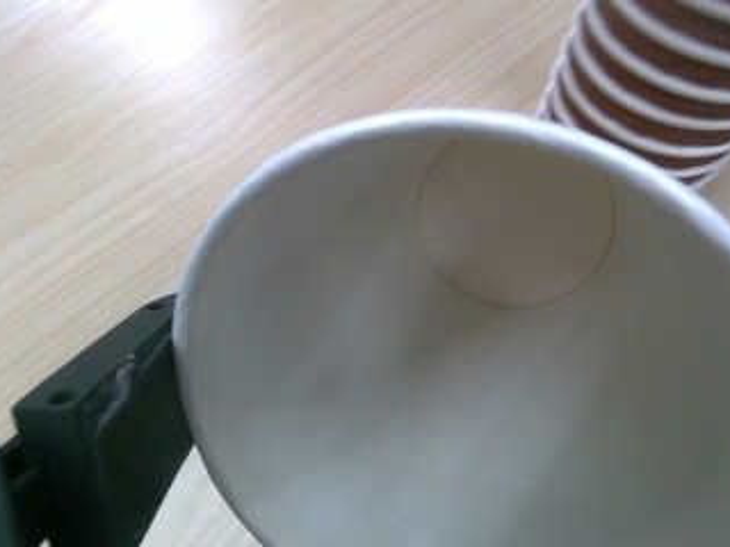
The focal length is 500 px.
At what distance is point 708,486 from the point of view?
0.233 feet

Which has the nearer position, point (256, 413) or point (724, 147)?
point (256, 413)

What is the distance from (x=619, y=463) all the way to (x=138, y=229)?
207mm

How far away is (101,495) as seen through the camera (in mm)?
63

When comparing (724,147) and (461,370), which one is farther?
(724,147)

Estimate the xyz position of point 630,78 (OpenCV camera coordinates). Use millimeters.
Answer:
(96, -71, 172)

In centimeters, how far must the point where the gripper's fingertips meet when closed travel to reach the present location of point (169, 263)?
14.4

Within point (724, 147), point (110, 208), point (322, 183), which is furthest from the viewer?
point (110, 208)

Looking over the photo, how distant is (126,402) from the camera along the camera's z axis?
67mm

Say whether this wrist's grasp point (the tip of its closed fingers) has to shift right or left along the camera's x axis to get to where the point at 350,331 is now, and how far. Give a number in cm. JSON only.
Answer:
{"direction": "left", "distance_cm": 2.1}

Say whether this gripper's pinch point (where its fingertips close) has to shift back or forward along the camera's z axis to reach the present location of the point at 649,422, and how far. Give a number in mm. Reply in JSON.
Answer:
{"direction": "back", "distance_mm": 29}

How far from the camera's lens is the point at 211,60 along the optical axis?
26.7cm

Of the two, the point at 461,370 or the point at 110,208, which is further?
the point at 110,208

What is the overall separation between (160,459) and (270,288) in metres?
0.03

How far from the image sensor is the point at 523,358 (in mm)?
110

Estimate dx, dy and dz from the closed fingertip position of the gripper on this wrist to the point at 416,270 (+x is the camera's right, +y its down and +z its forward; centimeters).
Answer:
(-0.5, -0.8, 0.4)

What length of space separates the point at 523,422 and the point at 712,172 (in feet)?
0.58

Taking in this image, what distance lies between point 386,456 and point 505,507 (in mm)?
25

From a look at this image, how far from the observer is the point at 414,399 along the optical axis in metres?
0.11

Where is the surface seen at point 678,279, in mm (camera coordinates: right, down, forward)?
(51, 1, 77)

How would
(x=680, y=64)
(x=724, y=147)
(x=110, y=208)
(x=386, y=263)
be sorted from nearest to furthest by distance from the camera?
(x=386, y=263) < (x=680, y=64) < (x=724, y=147) < (x=110, y=208)

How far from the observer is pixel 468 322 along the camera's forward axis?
0.12 m

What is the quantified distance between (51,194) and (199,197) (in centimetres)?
6.6

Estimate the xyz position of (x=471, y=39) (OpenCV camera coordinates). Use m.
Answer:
(0.059, -0.131, 0.272)

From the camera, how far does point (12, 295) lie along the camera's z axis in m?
0.21

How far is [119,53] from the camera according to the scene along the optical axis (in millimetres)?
270

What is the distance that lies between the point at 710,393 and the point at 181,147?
0.23 metres
